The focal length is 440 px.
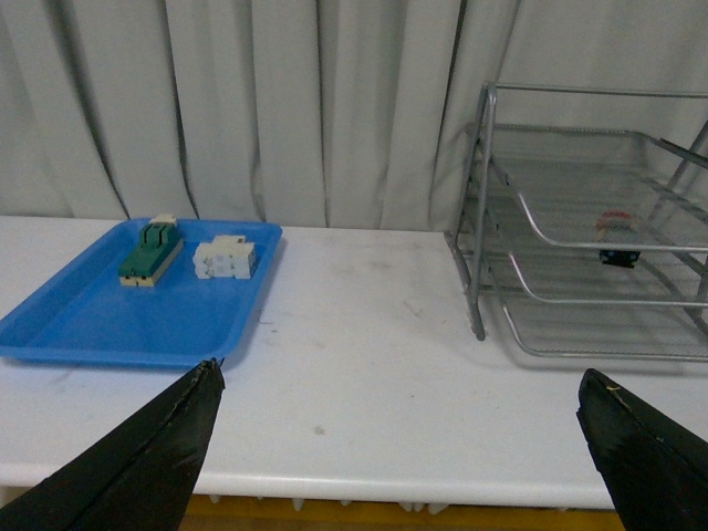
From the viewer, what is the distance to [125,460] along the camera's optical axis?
0.068 metres

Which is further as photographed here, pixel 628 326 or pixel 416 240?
pixel 416 240

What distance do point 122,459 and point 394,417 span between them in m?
0.371

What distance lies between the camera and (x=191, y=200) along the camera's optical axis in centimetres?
74.7

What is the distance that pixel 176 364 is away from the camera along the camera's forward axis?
1.417 ft

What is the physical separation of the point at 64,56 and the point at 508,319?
694 millimetres

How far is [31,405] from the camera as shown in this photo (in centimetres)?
41.7

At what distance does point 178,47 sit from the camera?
23.76 inches

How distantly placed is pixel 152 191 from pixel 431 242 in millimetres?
474

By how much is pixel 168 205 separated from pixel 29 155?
233 millimetres

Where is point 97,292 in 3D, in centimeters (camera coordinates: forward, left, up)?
(58.1, 33.9, -2.7)

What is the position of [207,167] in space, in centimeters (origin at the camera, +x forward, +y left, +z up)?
(70.2, 23.3, 16.6)

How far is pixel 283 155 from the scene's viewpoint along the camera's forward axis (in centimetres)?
68.0

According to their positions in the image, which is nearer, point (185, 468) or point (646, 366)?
point (185, 468)

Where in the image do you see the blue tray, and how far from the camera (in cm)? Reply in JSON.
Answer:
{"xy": [100, 326], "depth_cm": 52.1}

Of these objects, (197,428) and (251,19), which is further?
(251,19)

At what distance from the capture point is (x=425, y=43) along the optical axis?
1.892 feet

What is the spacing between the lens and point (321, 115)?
65.4 centimetres
